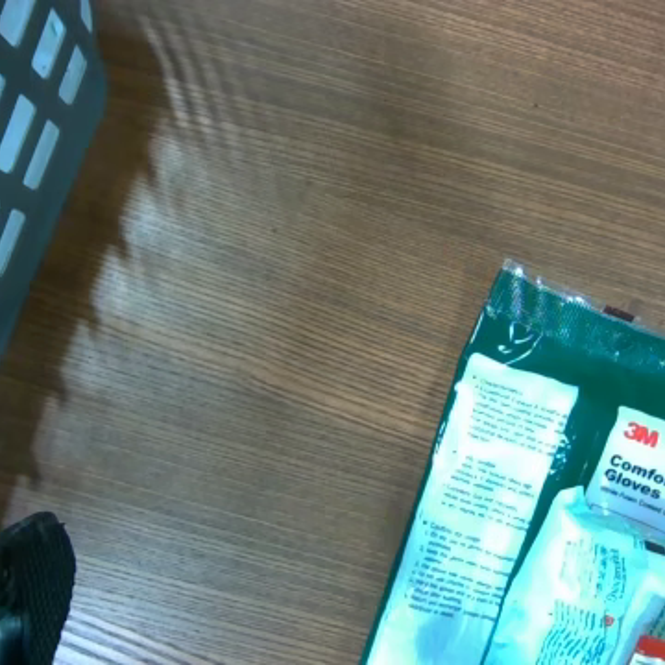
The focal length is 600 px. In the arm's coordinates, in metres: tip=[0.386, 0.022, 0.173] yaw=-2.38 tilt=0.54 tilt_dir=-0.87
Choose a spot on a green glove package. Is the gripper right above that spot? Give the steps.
Green glove package: at (595, 416)
Going straight down, the gripper lands at: (368, 440)
Gap right in the image ≈ 0.103 m
Gap up in the image ≈ 0.011 m
Image right, in the arm's axes = (cos(yaw), sin(yaw)) = (cos(-2.38), sin(-2.38)) = (-0.724, -0.690)
Image up, in the arm's axes = (-sin(yaw), cos(yaw)) = (0.690, -0.724)
Move = gap right × image right + gap up × image up = 0.103 × (-0.724, -0.690) + 0.011 × (0.690, -0.724) = (-0.067, -0.079) m
Target = tip + move = (0.386, 0.022) + (-0.067, -0.079) = (0.319, -0.057) m
Distance to move = √((-0.067)² + (-0.079)²) = 0.104 m
Lined up (within 0.02 m)? 0.104 ≥ 0.02, so no
